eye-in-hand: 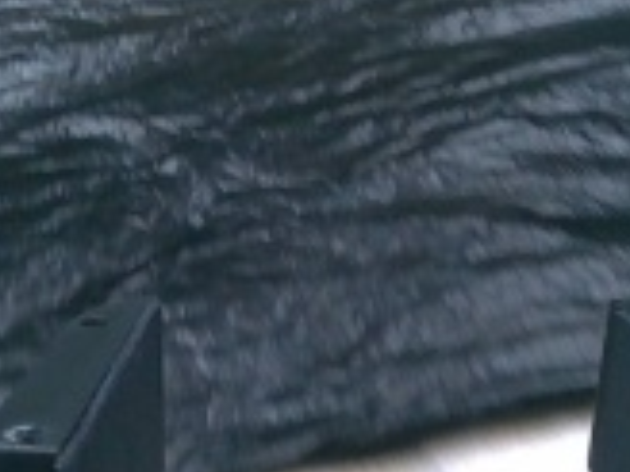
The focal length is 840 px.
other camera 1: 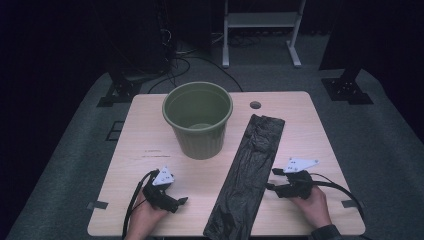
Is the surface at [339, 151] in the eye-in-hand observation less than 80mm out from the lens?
no
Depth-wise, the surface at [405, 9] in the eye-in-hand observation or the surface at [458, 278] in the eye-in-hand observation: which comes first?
the surface at [458, 278] in the eye-in-hand observation
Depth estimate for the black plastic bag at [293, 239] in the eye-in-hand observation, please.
152mm
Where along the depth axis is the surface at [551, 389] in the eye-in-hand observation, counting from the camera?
133mm
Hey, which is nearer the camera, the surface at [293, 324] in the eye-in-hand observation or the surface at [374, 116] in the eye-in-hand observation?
the surface at [293, 324] in the eye-in-hand observation
